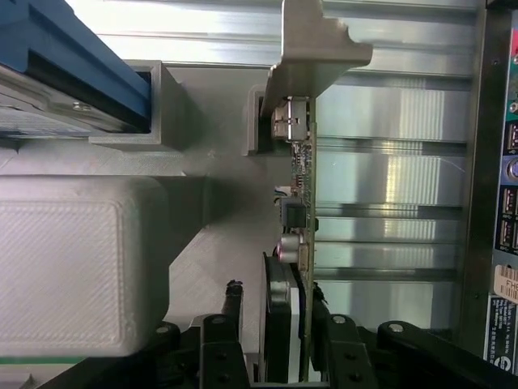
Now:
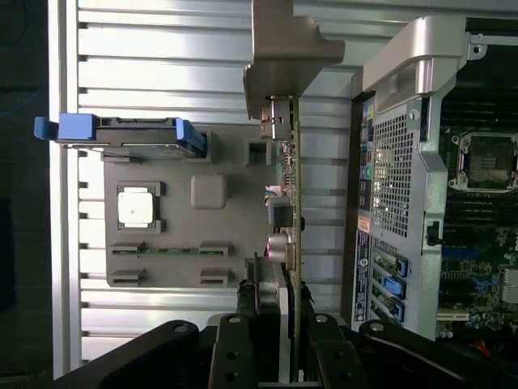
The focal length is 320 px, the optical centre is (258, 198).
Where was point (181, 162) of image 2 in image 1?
[107, 148]
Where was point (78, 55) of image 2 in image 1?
out of view
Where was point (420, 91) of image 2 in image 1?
out of view
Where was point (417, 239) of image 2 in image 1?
out of view
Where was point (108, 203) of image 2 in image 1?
out of view
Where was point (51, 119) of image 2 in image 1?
out of view
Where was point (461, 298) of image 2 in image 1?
out of view
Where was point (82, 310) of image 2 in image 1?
out of view
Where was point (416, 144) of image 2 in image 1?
out of view
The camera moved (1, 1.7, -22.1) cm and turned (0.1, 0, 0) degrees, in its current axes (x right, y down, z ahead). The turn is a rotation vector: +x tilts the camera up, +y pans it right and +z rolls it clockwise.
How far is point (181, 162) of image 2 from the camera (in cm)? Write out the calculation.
In image 1: (107, 148)
Lens distortion: small
With the camera's turn undone = (107, 148) rotated by (-0.1, 0, 0) degrees = (107, 149)
Parallax in x = 107 - 181 = -74 px
Pixels from centre = 107 - 258 = -151 px
Depth = (focal length * move right - pixels from centre * move ahead) / parallax = (320 * 1 - (-151) * (-22.1)) / (-74) = (320 - 3337.1) / (-74) = -3017.1 / (-74) = 40.8 cm
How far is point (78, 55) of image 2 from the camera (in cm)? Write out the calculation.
In image 1: out of view, so can't triangulate
Depth: about 40.3 cm
